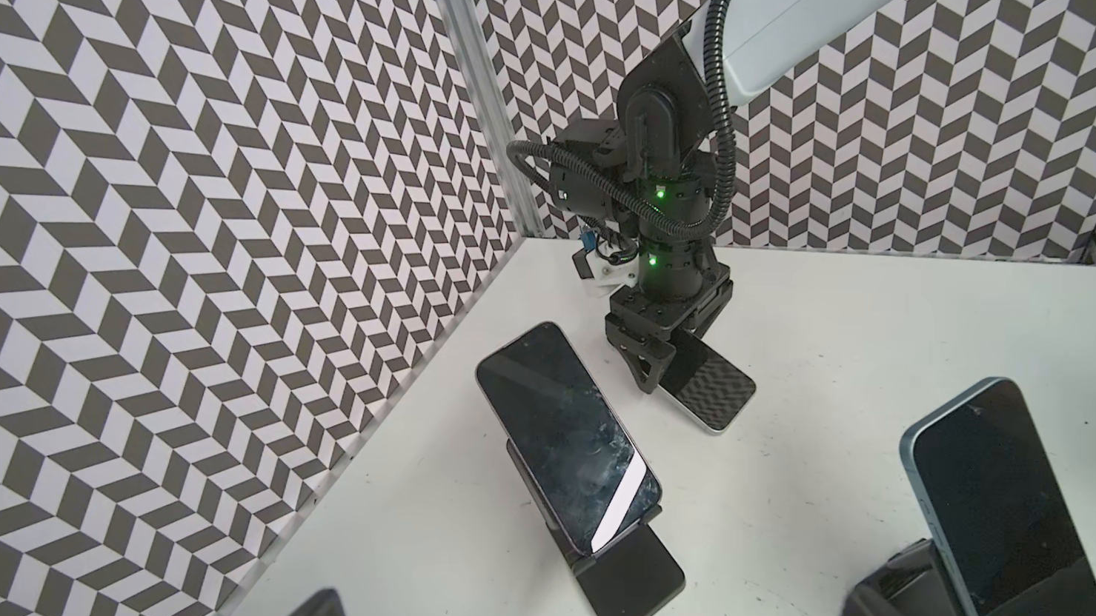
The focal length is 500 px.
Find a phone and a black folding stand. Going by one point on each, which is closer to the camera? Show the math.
Phone: at (571, 443), depth: about 34.4 cm
Black folding stand: at (630, 575), depth: about 38.3 cm
Comparison: 34.4 < 38.3
Answer: phone
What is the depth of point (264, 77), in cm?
44.9
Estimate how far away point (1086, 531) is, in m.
0.337
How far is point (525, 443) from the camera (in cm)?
33.9
